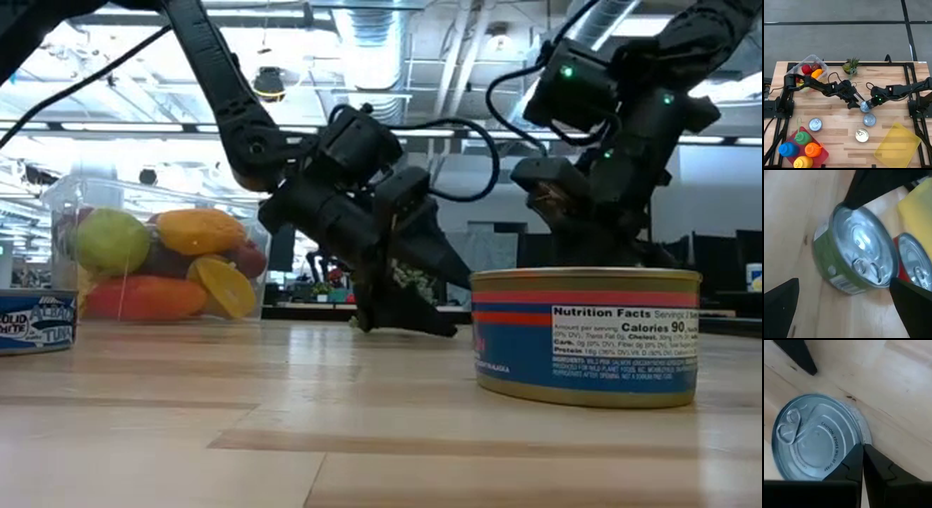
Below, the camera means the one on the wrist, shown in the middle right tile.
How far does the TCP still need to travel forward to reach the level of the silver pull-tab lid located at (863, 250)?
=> 0.030 metres.
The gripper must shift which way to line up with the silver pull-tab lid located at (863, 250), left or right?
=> Right.
